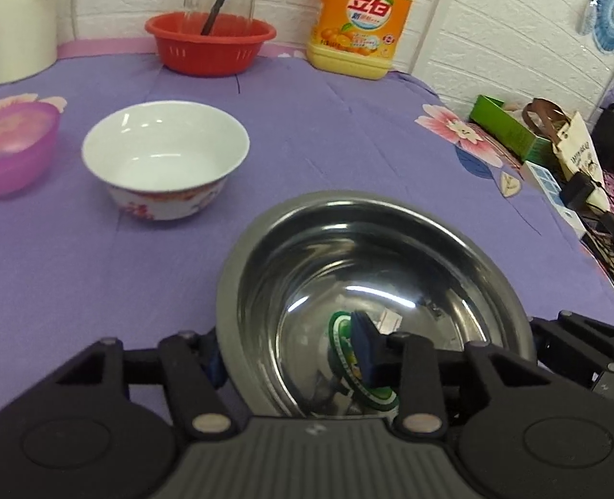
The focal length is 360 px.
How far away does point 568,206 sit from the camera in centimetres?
52.1

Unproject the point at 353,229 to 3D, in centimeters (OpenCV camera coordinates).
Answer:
(2.3, -1.0, 18.0)

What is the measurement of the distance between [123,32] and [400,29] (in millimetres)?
453

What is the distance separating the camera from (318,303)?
171mm

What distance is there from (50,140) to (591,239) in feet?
2.600

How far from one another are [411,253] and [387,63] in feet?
1.493

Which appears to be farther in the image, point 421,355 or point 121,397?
point 421,355

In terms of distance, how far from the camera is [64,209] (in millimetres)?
213

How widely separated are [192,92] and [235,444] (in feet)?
1.303

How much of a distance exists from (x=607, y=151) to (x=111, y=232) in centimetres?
143.0

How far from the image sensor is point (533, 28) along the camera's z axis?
613 millimetres

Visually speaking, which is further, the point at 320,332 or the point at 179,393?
the point at 320,332

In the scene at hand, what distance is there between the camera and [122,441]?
0.052 metres

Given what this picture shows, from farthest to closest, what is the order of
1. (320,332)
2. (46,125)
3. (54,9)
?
(54,9) > (46,125) > (320,332)

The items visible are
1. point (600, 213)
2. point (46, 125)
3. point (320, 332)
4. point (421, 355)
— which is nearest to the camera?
point (421, 355)

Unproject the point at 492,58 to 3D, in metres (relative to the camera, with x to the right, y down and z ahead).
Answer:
(0.432, -0.441, 0.668)

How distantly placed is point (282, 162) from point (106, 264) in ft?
0.569

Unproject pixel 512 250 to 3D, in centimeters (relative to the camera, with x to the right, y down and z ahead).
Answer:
(19.2, 0.3, 29.7)

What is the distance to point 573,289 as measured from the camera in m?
0.278

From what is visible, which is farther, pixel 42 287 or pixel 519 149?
pixel 519 149

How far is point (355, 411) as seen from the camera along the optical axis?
14.7cm

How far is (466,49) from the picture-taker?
25.19 inches

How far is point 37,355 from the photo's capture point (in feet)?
0.472
